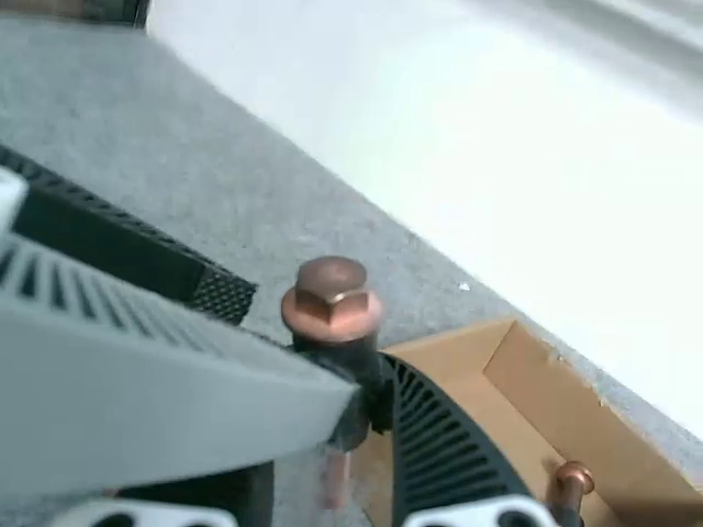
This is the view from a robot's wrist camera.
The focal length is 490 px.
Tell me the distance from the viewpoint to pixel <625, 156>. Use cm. Roughly 39.4 centimetres from the viewpoint.
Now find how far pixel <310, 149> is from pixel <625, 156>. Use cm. Somewhere around 32.6 centimetres.
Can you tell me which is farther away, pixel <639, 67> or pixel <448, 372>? Pixel <639, 67> lies farther out.
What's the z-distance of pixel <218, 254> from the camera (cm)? Estimated at 34.1 centimetres.
